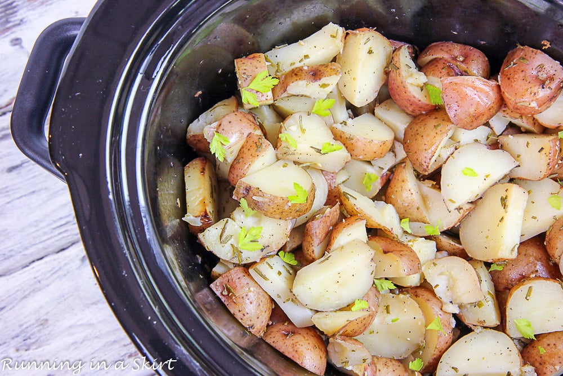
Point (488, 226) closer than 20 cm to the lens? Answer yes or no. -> no
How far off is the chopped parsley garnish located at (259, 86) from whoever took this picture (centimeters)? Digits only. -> 44.2
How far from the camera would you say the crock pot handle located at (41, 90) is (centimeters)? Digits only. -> 43.8
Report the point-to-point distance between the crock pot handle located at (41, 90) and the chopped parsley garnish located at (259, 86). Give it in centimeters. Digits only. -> 12.7
